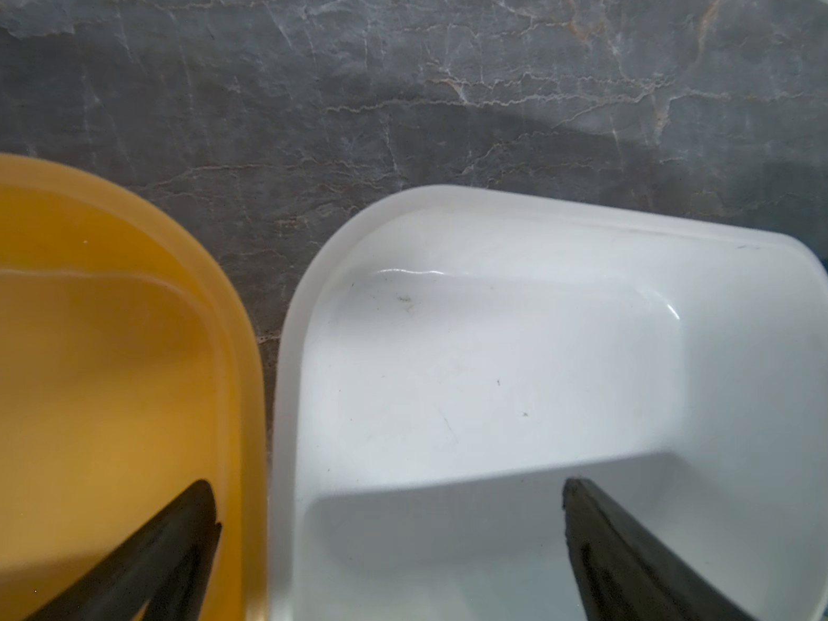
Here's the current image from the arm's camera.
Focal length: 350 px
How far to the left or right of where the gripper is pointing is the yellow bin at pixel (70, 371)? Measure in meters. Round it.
Should be 0.11 meters to the left.
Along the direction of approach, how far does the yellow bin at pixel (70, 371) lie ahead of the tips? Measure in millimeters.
37 millimeters in the pointing direction.
